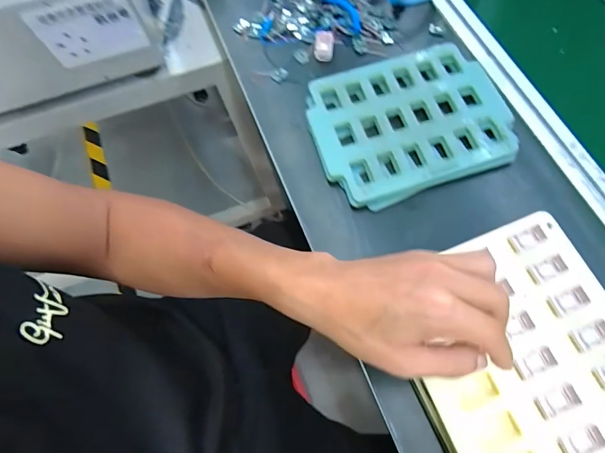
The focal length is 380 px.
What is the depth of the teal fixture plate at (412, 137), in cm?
45.1
